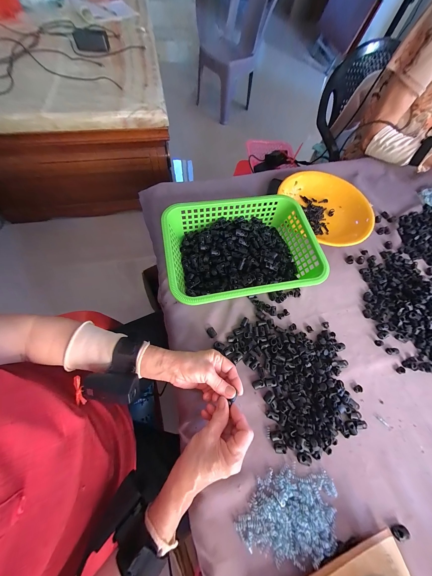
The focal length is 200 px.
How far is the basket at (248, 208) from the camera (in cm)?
41.6
